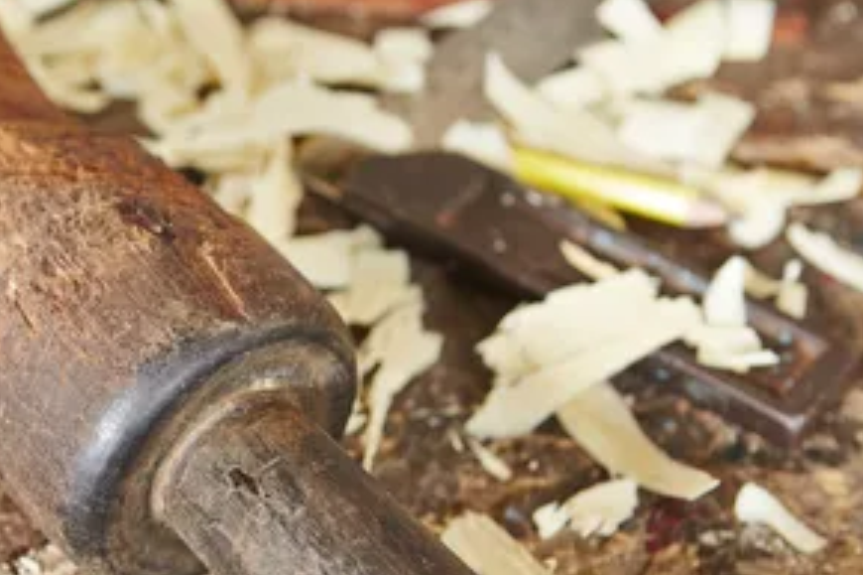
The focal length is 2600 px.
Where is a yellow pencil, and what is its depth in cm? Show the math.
Pixel: (617, 189)
Edges: (516, 162), (724, 218)
Apparent size = √((724 − 516)² + (218 − 162)²) = 215 px
Actual size ≈ 4.7 cm
Distance = focal length × actual size / apparent size = 2600 × 4.7 / 215 = 56.8 cm
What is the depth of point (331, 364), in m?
0.470
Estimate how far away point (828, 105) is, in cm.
59.9
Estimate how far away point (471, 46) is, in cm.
60.6
